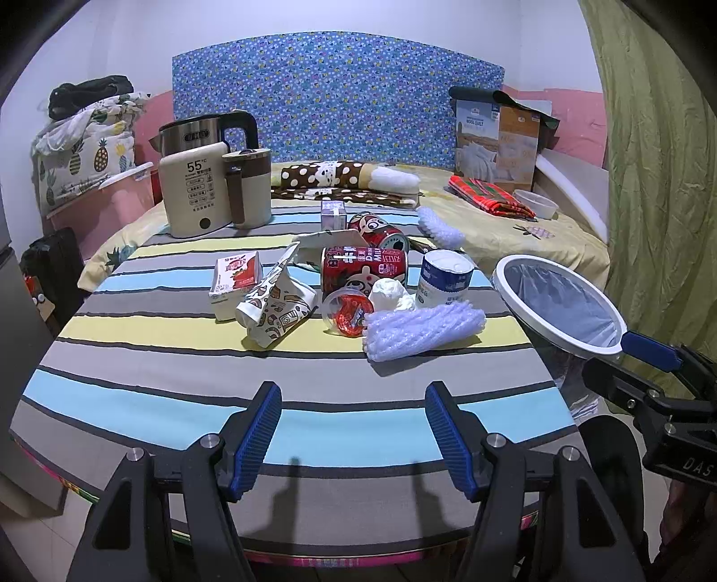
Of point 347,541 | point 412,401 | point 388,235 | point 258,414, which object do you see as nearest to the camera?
point 258,414

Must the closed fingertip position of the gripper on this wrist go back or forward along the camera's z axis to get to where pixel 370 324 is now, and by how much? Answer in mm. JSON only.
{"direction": "forward", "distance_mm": 86}

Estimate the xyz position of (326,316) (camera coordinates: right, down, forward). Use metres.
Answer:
(-0.026, 0.003, 0.251)

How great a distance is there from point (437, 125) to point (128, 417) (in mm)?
1752

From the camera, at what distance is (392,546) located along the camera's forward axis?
0.364 feet

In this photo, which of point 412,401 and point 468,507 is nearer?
point 468,507

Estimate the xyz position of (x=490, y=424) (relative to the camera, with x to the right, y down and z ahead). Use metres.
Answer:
(0.101, 0.083, 0.177)

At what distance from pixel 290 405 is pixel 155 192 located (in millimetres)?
1346

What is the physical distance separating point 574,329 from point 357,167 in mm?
748

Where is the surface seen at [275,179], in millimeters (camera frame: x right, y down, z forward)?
(-259, -435, 793)

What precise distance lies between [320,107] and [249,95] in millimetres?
400

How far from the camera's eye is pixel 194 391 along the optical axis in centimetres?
18.4

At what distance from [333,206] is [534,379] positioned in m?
0.336

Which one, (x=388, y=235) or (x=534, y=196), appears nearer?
(x=388, y=235)

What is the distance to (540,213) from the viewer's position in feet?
3.190

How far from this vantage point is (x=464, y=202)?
936 millimetres

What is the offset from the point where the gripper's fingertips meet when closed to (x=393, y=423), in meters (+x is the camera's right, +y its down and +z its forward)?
(0.026, 0.041, 0.048)

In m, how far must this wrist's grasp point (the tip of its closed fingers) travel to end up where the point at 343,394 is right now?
0.072

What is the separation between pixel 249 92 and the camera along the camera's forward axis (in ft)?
3.385

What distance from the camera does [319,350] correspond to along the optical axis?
0.758 ft

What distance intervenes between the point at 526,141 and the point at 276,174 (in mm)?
1195

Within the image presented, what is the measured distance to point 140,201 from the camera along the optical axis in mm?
843

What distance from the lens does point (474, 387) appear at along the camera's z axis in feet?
0.673

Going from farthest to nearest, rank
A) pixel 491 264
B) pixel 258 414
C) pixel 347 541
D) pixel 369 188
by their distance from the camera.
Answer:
pixel 369 188, pixel 491 264, pixel 347 541, pixel 258 414

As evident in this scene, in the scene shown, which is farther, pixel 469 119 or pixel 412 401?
pixel 469 119

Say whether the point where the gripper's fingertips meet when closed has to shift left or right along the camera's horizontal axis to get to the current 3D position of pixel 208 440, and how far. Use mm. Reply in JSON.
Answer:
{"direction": "left", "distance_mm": 46}

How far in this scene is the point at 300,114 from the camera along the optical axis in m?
1.170
